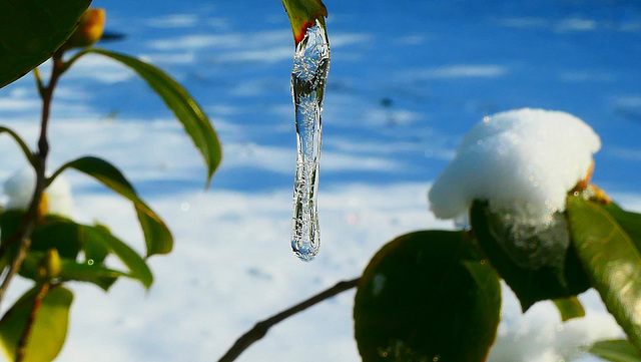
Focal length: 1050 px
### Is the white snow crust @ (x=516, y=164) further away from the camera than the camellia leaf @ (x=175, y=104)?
No

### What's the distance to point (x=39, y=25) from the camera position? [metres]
0.237 metres

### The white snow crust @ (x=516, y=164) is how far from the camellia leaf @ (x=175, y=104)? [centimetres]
15.2 centimetres

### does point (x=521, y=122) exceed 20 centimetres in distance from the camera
Yes

